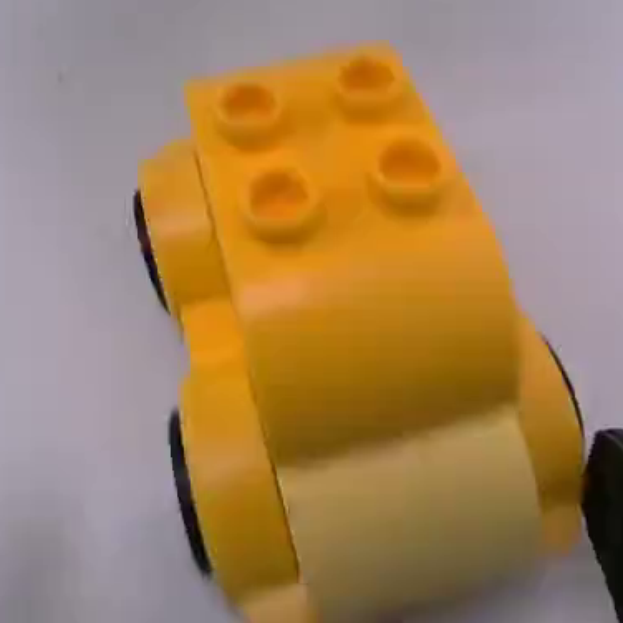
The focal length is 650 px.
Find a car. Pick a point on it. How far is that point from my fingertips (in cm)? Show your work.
Where the fingertips would meet: at (276, 471), depth ≈ 9.5 cm
Car: at (362, 343), depth ≈ 7.9 cm
Forward = object depth − fingertip depth = 7.9 − 9.5 = -1.6 cm
Right of the fingertips ≈ 1.0 cm
Down from the fingertips ≈ -2.1 cm
Straight-line distance = √(forward² + right² + down²) = √((-1.6)² + 1.0² + (-2.1)²) = 2.8 cm
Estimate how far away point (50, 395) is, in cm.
13.4
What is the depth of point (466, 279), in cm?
8.0
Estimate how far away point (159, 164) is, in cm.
11.8
